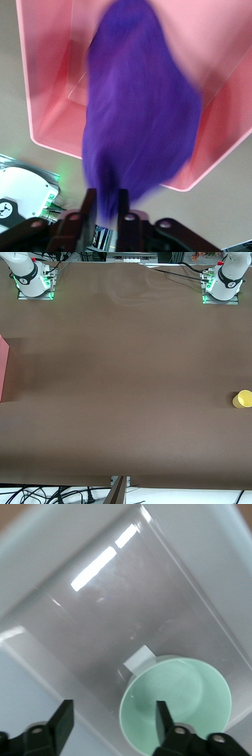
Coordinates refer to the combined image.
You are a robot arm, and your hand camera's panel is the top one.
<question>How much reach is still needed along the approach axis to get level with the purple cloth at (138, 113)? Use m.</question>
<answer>0.076m</answer>
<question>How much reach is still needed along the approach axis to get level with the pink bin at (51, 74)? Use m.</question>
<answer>0.129m</answer>
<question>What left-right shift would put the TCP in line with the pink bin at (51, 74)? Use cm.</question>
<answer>8.2cm left</answer>
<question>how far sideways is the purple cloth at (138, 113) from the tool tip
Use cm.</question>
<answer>2.8cm right</answer>
